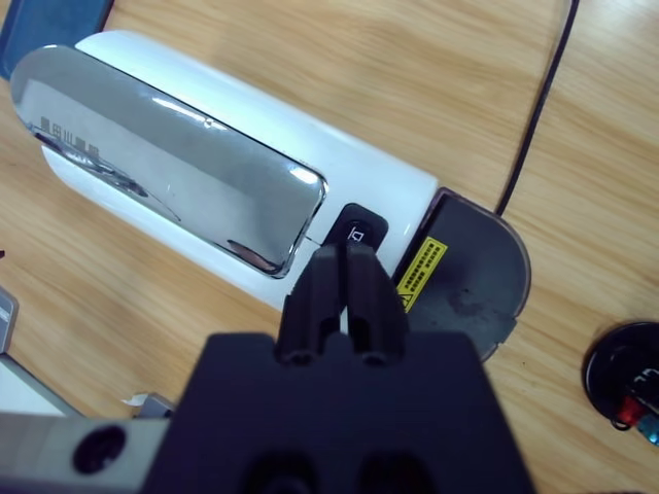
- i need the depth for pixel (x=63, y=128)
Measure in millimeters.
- About 147 millimeters.
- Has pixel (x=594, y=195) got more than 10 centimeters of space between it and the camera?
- Yes.
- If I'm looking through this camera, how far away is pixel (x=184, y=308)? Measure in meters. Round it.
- About 0.40 meters.
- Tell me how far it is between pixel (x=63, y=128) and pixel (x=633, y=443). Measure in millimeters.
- About 551 millimeters.
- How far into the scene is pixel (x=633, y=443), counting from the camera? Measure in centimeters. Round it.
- About 32 centimeters.
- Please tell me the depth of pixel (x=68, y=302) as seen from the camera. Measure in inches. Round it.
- About 17 inches.
